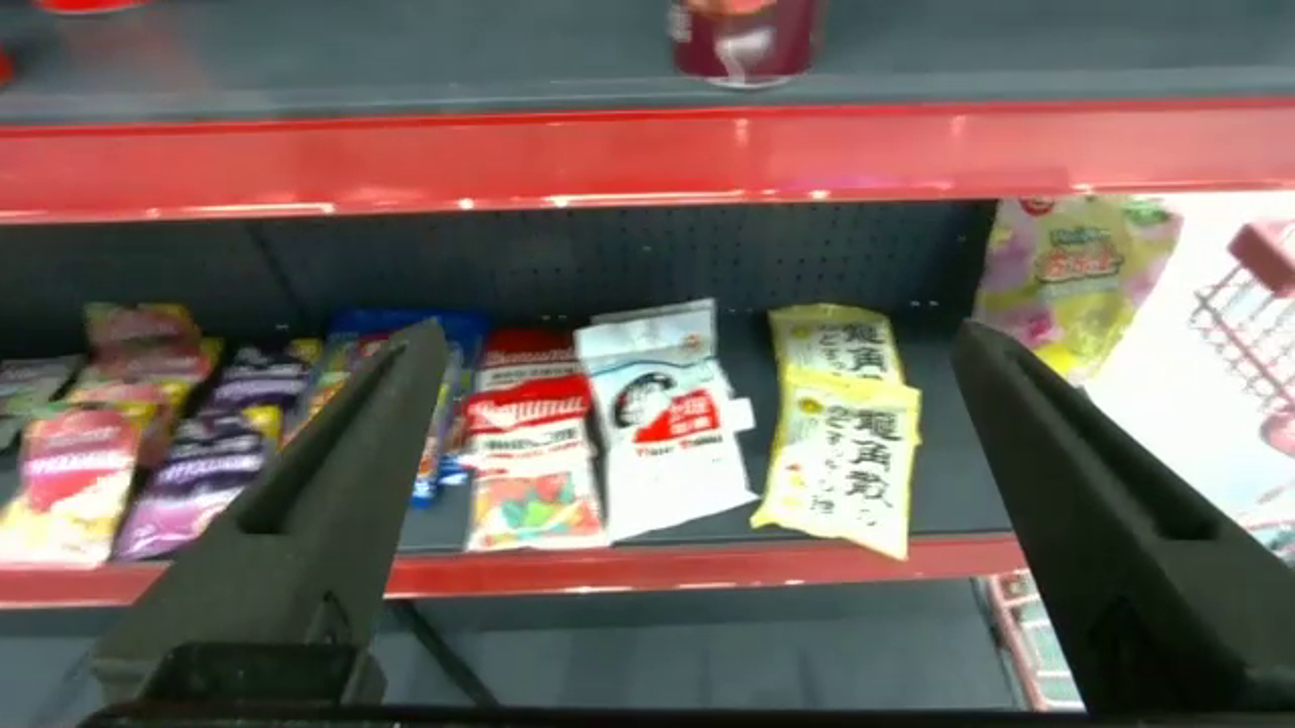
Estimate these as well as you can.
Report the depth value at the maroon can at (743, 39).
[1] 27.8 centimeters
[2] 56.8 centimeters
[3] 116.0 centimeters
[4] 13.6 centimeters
1
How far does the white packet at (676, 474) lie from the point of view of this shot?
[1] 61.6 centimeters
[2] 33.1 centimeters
1
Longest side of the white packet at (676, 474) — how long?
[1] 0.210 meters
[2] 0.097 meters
1
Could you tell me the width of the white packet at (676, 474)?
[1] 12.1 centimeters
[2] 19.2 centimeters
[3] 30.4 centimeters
1
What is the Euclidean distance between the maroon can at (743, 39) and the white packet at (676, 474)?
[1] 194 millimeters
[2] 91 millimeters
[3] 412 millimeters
3
